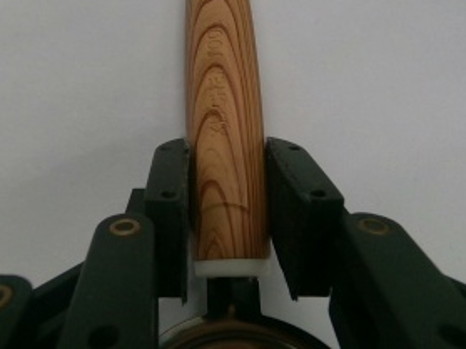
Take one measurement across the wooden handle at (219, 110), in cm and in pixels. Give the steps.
Physical size ≈ 1.9 cm
Edges: (188, 112), (261, 108)
Size in the image = √((261 − 188)² + (112 − 108)²) = 73 px
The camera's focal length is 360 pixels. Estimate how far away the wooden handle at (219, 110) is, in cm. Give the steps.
Depth = focal length × physical size / size in the image = 360 × 1.9 / 73 = 9.4 cm
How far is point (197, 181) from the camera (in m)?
0.090
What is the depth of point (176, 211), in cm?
7.1
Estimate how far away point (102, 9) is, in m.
0.128
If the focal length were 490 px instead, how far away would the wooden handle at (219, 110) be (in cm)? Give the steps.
Depth = focal length × physical size / size in the image = 490 × 1.9 / 73 = 12.8 cm
